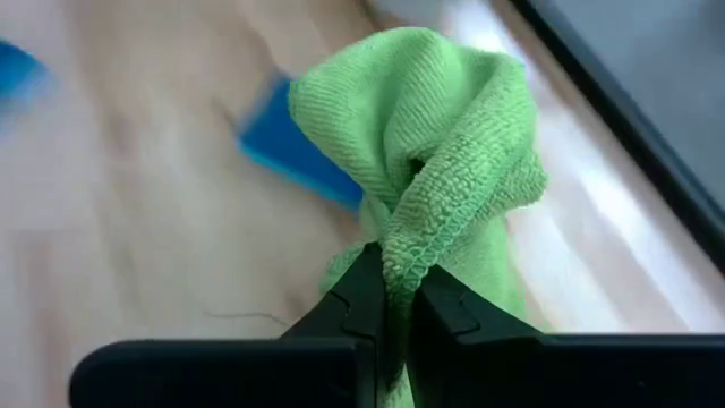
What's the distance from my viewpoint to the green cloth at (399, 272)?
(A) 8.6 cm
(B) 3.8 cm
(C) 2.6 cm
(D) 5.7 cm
A
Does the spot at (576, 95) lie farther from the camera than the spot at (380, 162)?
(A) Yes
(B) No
A
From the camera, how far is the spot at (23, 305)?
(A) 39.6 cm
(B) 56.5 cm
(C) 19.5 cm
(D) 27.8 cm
C
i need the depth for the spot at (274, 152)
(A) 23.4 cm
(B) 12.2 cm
A
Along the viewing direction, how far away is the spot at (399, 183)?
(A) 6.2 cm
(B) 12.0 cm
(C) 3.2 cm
B
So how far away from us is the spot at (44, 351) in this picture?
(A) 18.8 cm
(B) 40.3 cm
A
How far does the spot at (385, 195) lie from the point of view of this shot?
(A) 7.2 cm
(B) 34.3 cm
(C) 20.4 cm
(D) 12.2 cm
D
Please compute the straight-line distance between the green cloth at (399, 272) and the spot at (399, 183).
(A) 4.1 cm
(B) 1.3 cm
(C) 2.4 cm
A
